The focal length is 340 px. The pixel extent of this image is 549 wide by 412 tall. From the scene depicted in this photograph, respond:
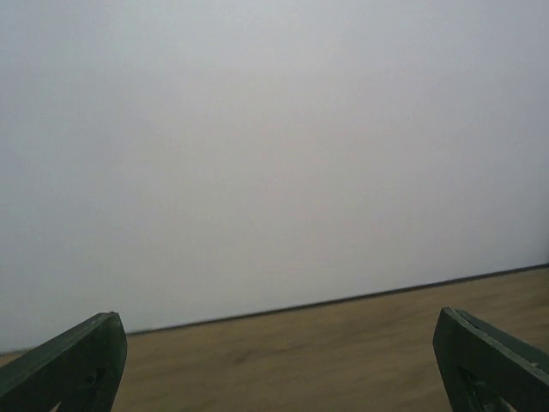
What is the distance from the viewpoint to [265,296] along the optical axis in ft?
1.988

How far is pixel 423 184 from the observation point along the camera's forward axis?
0.612 meters

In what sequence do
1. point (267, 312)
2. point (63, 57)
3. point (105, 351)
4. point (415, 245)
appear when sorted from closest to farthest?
1. point (105, 351)
2. point (63, 57)
3. point (267, 312)
4. point (415, 245)

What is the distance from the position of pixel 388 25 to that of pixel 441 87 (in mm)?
141

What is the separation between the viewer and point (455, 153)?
23.89 inches

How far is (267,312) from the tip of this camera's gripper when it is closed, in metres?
0.536

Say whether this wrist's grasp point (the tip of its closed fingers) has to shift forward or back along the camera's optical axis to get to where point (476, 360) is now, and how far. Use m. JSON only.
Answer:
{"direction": "back", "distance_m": 0.020}

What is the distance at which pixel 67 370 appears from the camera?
0.070m

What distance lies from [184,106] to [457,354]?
458mm

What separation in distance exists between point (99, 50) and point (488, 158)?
66.7 centimetres

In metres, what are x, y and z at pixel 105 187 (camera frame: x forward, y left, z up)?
(0.476, 0.247, 0.030)

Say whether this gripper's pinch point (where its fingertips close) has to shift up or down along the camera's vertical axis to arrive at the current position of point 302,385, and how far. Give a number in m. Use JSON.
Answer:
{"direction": "down", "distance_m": 0.198}

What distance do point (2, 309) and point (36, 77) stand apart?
346mm

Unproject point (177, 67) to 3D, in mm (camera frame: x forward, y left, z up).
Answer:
(448, 134, 190)

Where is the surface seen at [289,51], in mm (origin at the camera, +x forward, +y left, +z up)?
(477, -16, 224)

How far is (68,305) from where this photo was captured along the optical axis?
522 millimetres

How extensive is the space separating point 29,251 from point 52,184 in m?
0.111

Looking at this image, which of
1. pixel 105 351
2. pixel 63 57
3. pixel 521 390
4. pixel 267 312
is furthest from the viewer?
pixel 267 312

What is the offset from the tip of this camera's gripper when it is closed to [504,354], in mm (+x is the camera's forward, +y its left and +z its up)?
(-28, -45, 5)

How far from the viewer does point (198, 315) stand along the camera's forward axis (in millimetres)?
585

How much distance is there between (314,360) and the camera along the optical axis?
0.483m

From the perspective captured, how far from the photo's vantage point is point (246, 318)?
22.69 inches

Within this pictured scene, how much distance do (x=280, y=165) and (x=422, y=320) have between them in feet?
1.159

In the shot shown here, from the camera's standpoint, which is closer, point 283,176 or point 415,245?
point 283,176

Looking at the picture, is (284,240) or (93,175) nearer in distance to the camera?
(93,175)

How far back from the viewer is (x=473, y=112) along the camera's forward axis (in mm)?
589

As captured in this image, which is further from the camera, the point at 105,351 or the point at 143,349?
the point at 143,349
